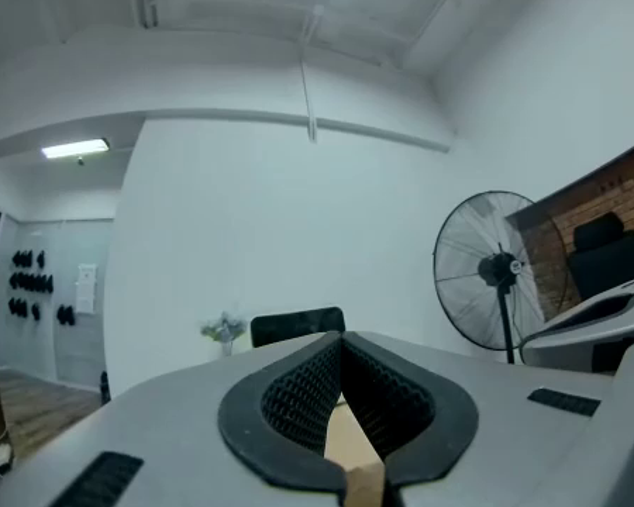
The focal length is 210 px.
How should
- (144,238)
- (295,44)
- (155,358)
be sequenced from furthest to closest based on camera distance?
(295,44) → (144,238) → (155,358)

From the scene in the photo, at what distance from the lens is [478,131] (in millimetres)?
1287

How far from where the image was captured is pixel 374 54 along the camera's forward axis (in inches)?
56.90

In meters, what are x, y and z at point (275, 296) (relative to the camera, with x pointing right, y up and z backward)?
(-0.177, -0.184, -0.904)

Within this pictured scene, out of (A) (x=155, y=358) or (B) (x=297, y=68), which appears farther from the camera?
(B) (x=297, y=68)

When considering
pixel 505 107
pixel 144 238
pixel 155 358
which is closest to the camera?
pixel 155 358

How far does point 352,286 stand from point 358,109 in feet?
3.90

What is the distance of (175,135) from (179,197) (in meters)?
0.40

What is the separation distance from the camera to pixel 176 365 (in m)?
0.74

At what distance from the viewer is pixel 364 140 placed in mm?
1263

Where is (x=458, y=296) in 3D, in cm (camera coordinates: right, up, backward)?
(70.9, -23.3, -94.6)

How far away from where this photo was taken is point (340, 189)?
3.665 ft

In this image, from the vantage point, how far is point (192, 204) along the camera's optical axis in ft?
2.95

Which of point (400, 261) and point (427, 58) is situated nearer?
point (400, 261)

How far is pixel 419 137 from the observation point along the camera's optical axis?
1.34m

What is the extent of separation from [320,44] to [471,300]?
222.1 centimetres

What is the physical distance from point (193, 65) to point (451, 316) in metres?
2.20

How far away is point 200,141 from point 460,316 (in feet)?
5.33

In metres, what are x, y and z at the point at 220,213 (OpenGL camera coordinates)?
(-0.444, 0.177, -0.925)

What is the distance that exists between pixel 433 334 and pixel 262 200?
1135mm

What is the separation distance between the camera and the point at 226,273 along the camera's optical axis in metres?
0.87

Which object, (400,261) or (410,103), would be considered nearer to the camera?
(400,261)

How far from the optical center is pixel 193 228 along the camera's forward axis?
34.56 inches
